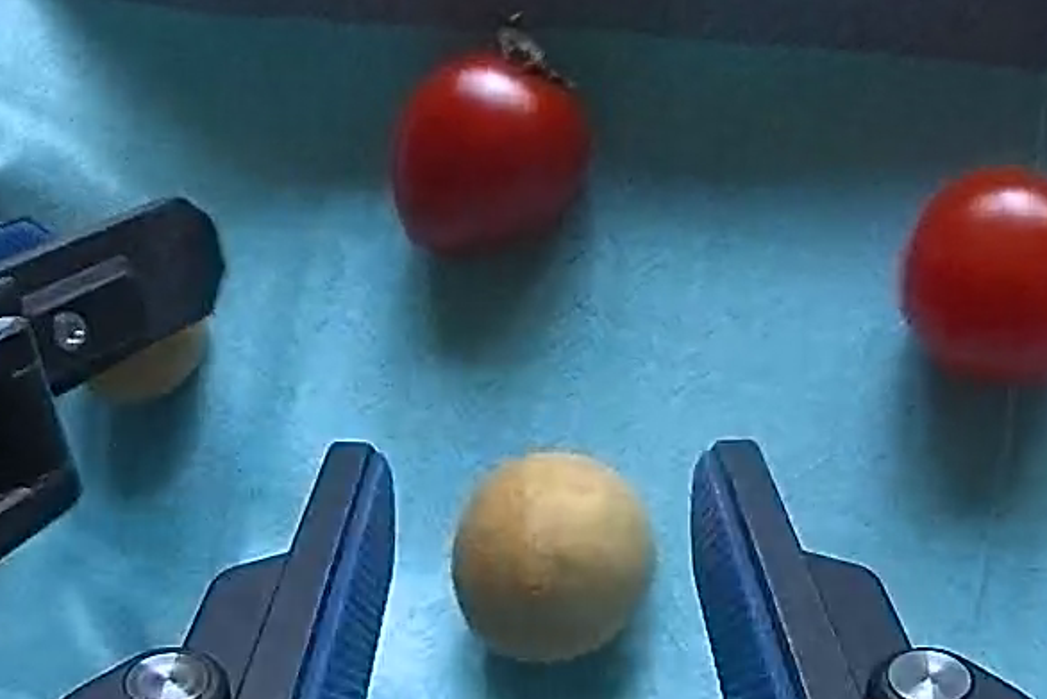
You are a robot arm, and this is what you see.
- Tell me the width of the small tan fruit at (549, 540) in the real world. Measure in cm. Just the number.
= 2.5
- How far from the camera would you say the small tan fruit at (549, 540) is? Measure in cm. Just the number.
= 12.6
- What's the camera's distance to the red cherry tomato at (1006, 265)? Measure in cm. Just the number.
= 12.3
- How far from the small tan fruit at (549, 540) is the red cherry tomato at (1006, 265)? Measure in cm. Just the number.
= 6.3
